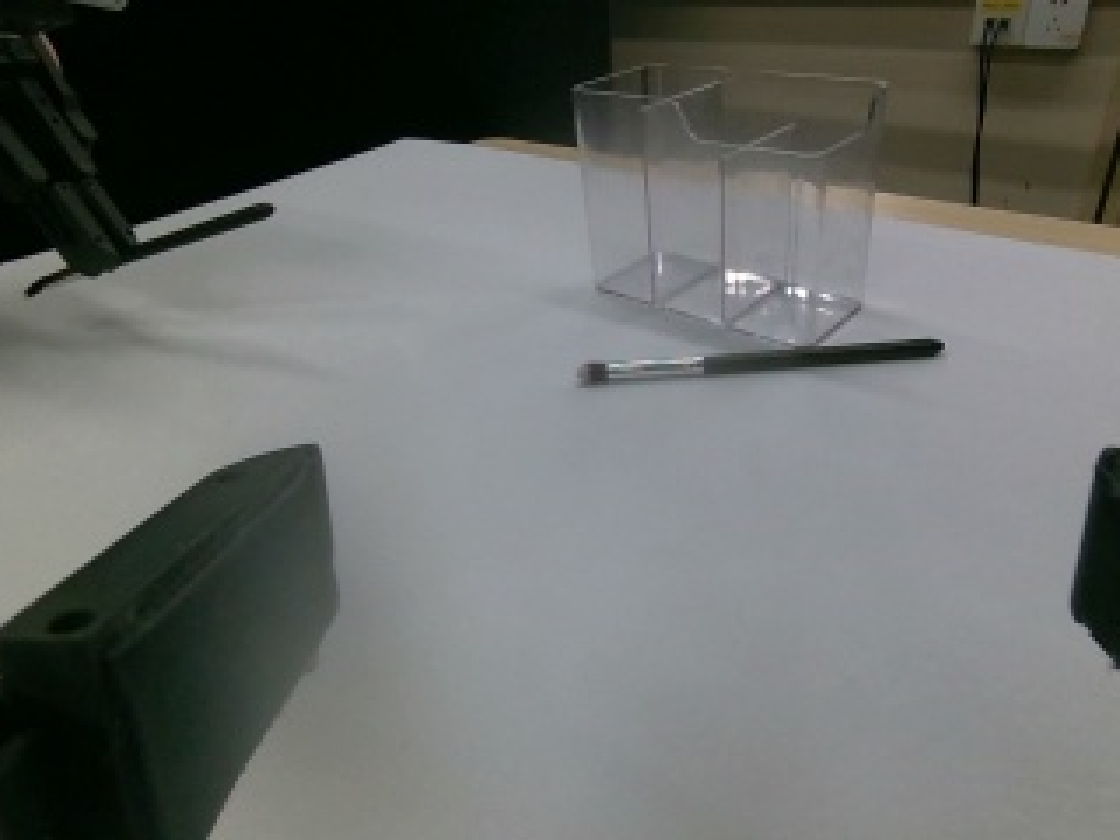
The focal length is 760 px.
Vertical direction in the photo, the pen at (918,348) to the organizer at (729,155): up.
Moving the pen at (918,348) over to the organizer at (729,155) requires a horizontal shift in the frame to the left.
